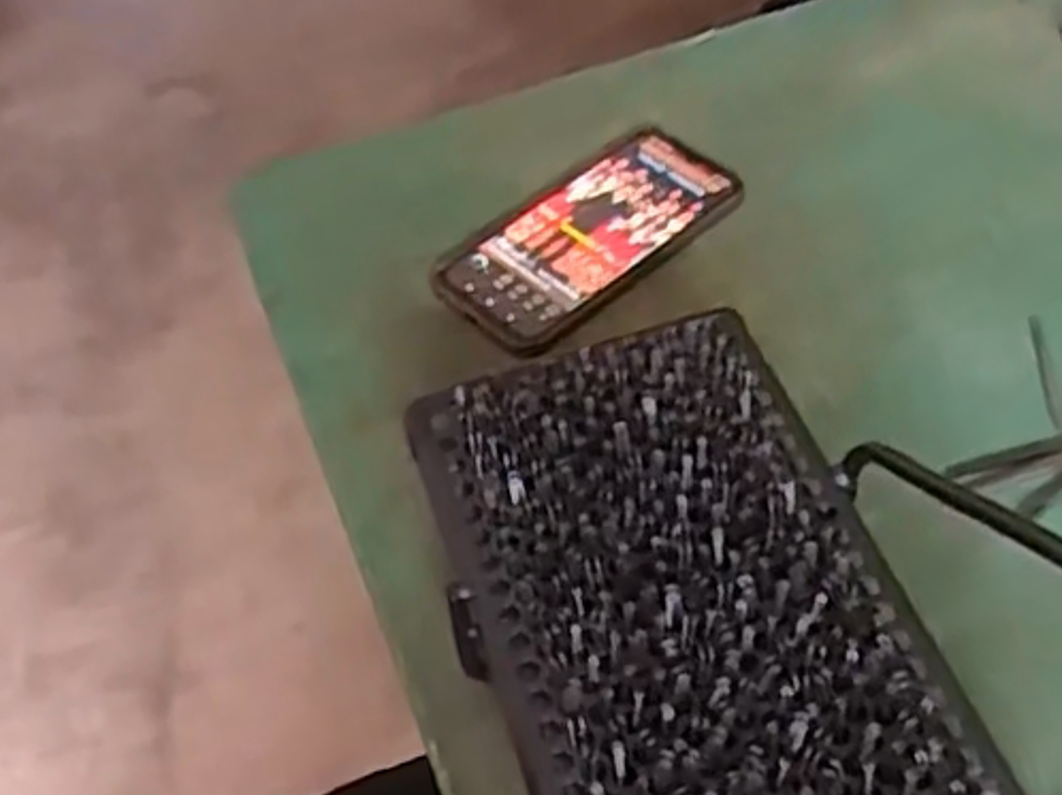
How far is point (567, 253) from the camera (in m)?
0.605
